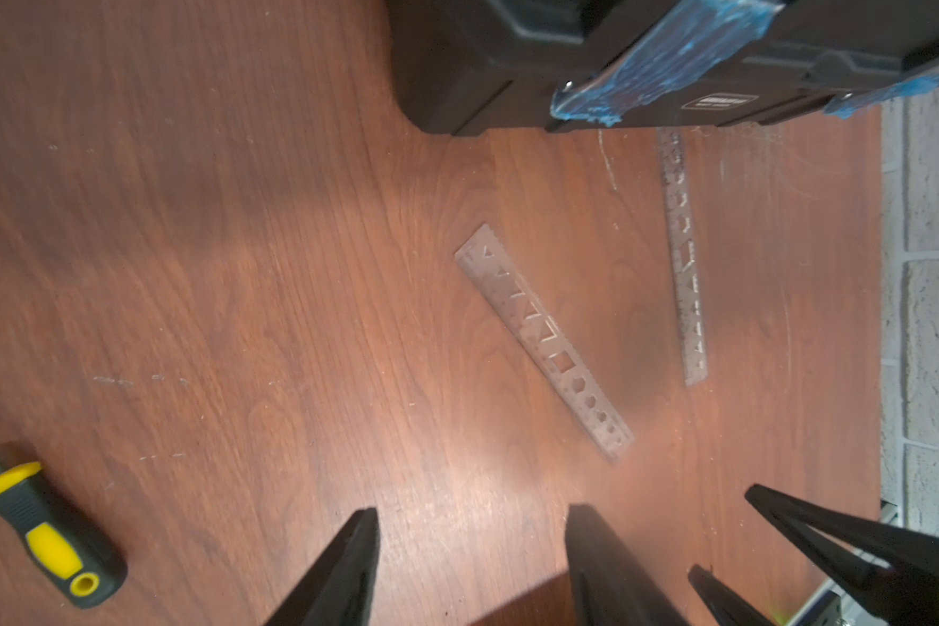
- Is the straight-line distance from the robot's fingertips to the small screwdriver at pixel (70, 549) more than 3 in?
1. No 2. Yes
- 2
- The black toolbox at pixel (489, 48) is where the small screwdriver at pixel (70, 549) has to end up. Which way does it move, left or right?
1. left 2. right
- 2
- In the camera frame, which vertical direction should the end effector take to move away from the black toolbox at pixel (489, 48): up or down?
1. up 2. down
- 2
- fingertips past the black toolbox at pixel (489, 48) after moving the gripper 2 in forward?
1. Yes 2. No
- 2
